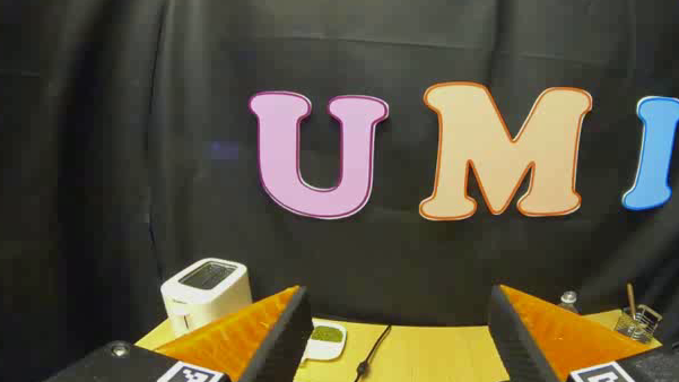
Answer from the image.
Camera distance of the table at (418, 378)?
24.8 in
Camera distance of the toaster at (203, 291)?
26.6 in
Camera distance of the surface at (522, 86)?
24.2 in
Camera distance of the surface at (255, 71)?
30.0 in
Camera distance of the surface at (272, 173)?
31.3 in
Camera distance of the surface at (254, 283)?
34.6 in
